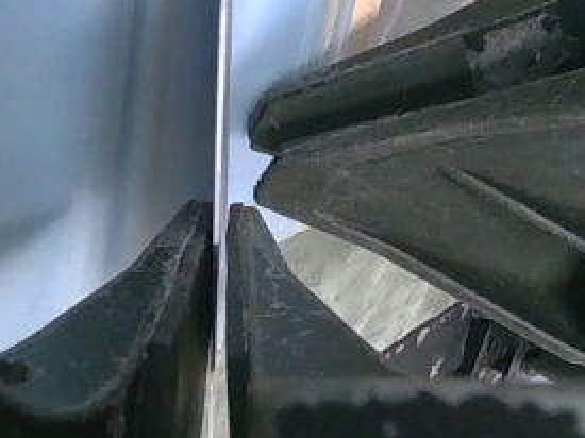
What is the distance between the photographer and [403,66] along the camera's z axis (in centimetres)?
17.7

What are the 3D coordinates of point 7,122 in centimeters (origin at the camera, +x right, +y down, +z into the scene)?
(-4.5, -1.5, 12.8)

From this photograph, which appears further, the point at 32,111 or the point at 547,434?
the point at 32,111

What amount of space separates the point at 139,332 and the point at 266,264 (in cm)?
3.2

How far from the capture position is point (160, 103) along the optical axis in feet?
0.485

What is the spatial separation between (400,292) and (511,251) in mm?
152

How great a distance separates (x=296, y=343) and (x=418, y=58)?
10.8 centimetres

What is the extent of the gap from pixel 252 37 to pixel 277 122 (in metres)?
0.019

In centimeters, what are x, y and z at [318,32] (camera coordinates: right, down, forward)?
(0.6, -4.4, 19.4)

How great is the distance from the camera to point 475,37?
175 millimetres

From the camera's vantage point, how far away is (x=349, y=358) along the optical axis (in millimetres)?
78

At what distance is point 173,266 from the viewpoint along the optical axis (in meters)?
0.109

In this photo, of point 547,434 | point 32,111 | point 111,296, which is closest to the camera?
point 547,434

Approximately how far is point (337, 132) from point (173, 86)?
0.112 feet

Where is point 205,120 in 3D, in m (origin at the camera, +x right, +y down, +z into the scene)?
(-0.016, -0.018, 0.152)

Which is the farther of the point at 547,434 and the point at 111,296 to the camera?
the point at 111,296

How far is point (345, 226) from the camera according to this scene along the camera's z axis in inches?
6.67

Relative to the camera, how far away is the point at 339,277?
27.9cm

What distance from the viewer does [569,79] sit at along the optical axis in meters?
0.153

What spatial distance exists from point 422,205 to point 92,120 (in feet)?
0.220

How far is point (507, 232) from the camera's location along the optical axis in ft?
0.571

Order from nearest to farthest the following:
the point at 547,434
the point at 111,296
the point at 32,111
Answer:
1. the point at 547,434
2. the point at 111,296
3. the point at 32,111
